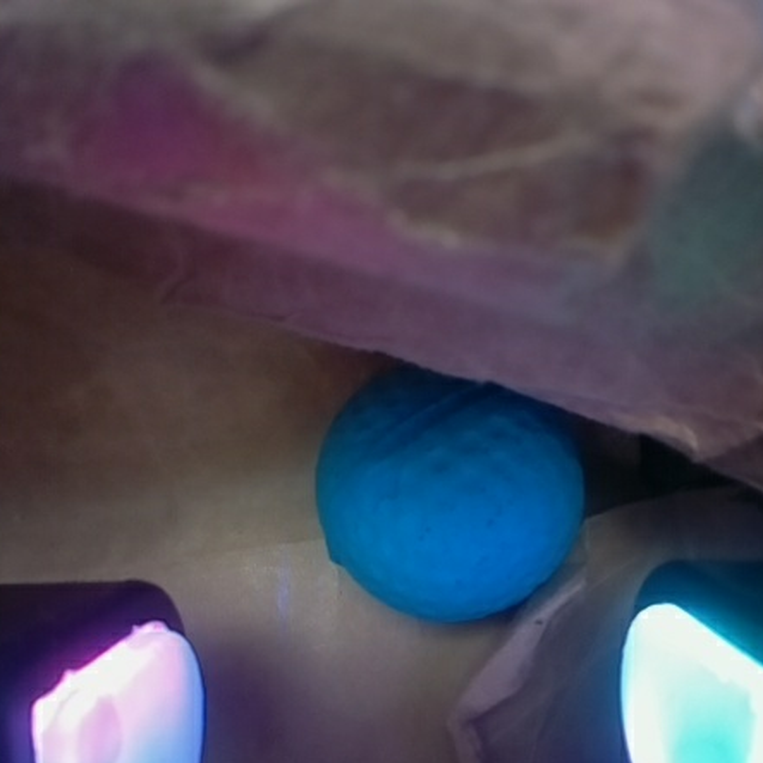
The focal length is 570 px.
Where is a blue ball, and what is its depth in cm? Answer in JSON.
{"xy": [451, 476], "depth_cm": 7.4}
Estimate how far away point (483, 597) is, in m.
0.078
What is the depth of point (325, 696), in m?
0.095
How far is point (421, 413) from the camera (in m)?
0.078
